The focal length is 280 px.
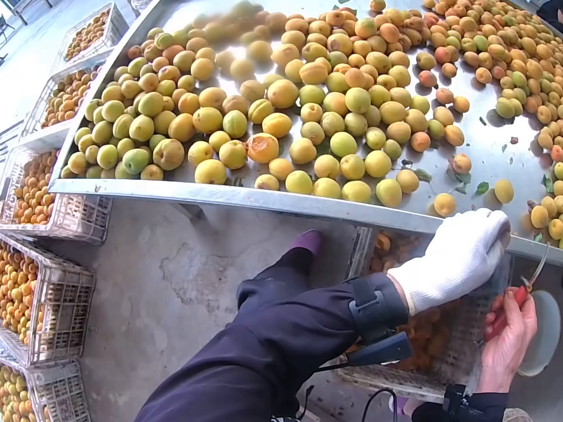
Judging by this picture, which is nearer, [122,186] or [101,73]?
[122,186]

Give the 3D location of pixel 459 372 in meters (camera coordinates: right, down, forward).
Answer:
(0.430, 0.365, 0.483)

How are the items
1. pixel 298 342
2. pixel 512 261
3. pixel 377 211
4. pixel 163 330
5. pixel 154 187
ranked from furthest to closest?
pixel 163 330 > pixel 512 261 > pixel 154 187 > pixel 377 211 > pixel 298 342

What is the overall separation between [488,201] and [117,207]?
1067 millimetres

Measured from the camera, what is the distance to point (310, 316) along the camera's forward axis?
10.09 inches

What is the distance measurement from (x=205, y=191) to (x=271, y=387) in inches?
10.27

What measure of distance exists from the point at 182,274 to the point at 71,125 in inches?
21.02

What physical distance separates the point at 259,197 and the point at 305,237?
0.433m

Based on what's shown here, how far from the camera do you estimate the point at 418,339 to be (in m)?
0.614

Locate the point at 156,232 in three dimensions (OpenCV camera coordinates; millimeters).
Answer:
(-402, 59, 838)

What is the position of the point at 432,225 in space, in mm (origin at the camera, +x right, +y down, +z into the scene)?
(199, 13, 333)

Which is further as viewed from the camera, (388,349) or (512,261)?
(512,261)

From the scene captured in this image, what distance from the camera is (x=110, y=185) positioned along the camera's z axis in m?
0.393

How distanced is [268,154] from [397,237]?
1.546ft

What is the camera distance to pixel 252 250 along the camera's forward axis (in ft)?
2.616

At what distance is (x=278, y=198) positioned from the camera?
0.358 metres

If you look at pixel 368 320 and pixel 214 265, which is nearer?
pixel 368 320

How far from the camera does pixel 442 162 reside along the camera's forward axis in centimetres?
41.7

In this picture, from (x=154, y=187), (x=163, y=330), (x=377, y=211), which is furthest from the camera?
(x=163, y=330)

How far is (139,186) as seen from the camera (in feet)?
1.274

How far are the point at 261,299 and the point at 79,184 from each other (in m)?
0.376

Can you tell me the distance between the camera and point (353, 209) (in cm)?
34.5

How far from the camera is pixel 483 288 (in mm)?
534
